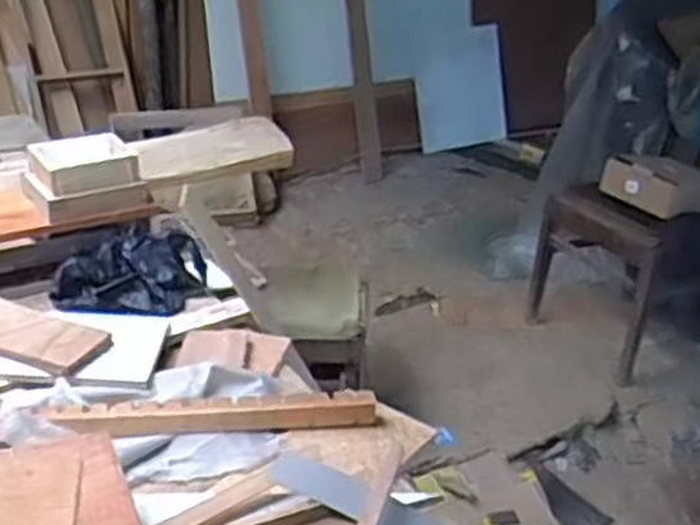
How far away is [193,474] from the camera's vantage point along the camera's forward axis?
116.3 centimetres

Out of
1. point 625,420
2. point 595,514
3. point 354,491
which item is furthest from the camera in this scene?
point 625,420

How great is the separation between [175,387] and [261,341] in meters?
0.211

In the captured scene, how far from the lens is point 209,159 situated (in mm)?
2091

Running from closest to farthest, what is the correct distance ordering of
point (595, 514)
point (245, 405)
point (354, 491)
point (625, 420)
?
point (354, 491)
point (245, 405)
point (595, 514)
point (625, 420)

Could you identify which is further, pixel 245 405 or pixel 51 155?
pixel 51 155

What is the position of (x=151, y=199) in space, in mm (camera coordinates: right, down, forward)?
(-370, -113, 1648)

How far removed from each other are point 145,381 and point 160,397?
0.160 feet

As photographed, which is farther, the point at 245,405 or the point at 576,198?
the point at 576,198

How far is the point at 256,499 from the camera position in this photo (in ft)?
3.434

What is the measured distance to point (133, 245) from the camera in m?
1.563

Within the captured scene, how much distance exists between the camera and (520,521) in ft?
7.072

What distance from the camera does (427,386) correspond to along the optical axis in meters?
2.757

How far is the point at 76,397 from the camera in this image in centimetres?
123.8

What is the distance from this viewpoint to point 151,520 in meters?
1.103

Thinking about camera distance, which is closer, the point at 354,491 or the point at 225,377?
the point at 354,491

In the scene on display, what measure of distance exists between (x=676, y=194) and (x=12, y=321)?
1864 mm

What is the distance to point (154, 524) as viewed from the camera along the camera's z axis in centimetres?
109.0

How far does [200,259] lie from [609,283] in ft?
5.024

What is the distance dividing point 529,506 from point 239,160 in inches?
43.93

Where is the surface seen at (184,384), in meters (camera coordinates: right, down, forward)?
(-0.240, 0.178, 1.259)

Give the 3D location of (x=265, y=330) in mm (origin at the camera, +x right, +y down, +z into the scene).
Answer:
(-141, 114, 1457)

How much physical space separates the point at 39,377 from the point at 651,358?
191.1 cm
